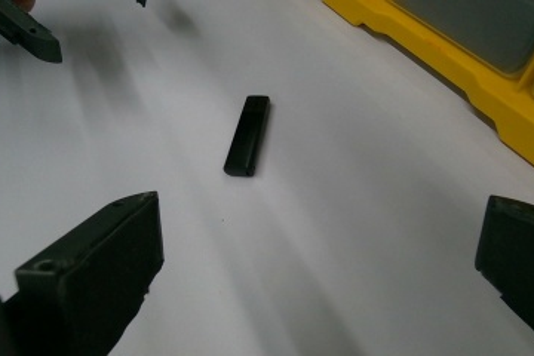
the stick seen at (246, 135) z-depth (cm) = 20.2
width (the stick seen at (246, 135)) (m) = 0.018
